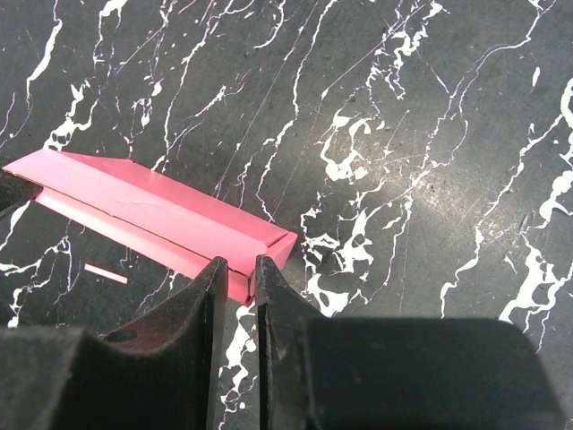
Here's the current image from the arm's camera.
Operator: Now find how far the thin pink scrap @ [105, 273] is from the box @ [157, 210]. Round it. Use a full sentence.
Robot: The actual distance between the box @ [157, 210] and the thin pink scrap @ [105, 273] is close to 13 cm.
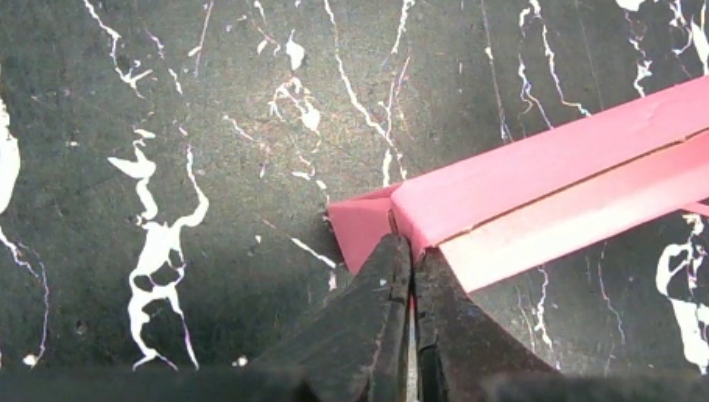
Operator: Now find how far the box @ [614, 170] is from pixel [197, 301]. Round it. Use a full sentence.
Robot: The actual distance between pixel [197, 301] and the box @ [614, 170] is close to 13 cm.
